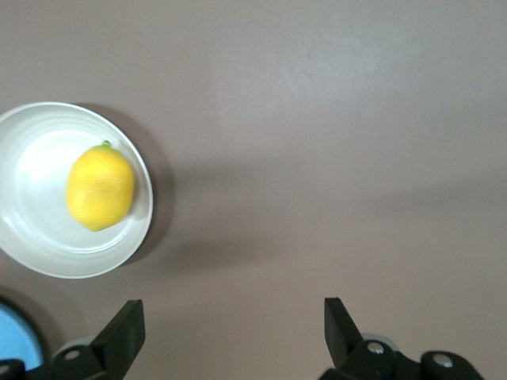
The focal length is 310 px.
Question: how far from the lemon are the gripper tips right now
[centimeters] Digits only.
Answer: 20.0

